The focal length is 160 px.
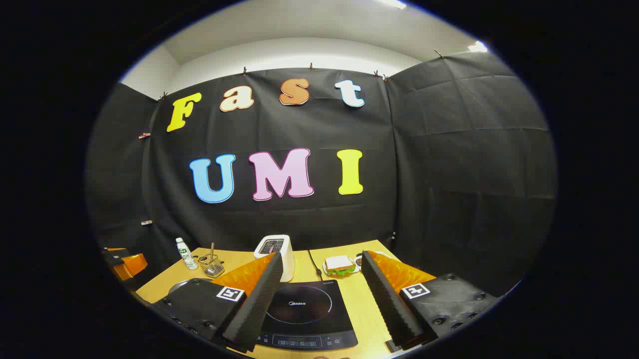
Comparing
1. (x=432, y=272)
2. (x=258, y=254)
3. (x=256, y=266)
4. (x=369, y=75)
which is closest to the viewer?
(x=256, y=266)

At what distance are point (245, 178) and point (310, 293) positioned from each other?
743mm

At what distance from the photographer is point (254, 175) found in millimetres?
858

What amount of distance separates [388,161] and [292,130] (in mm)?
654

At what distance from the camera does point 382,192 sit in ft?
3.292

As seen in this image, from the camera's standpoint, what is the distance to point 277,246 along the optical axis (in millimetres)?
569

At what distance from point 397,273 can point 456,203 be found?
83.9 centimetres

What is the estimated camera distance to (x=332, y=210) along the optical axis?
94.7 centimetres

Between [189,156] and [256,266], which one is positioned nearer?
[256,266]

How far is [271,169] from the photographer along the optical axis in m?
0.867

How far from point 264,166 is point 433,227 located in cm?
106.3

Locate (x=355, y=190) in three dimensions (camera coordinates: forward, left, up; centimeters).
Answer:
(96.5, -21.9, -4.9)

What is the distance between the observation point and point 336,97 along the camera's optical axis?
89.9 centimetres

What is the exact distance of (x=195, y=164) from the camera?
0.776 metres

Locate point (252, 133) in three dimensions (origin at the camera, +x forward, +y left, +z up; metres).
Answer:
(0.836, 0.393, 0.335)

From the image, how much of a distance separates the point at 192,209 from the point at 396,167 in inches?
55.43

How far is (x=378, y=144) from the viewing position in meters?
0.975

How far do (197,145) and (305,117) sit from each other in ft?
2.368

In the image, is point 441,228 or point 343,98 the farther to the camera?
point 343,98

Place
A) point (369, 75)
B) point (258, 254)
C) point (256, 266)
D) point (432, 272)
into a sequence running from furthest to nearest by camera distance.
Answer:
point (369, 75) → point (432, 272) → point (258, 254) → point (256, 266)

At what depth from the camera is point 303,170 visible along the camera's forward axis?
899mm

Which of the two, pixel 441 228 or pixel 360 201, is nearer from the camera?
pixel 441 228

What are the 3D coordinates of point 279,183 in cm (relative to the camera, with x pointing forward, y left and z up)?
(88.1, 22.6, 0.0)
